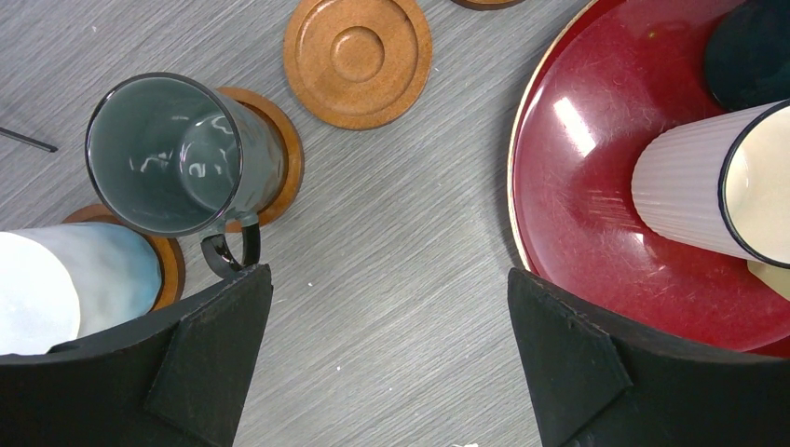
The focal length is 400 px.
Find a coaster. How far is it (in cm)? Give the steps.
Position in the image: (358, 47)
Edge pixels: (284, 64), (429, 64)
Size in pixels = 429 - 284 = 145 px
Actual size ~ 10.7 cm
Depth = focal length * actual size / size in pixels = 400 * 10.7 / 145 = 29.5 cm
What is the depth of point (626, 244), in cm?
30.3
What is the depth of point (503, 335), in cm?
31.9
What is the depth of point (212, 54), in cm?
30.6
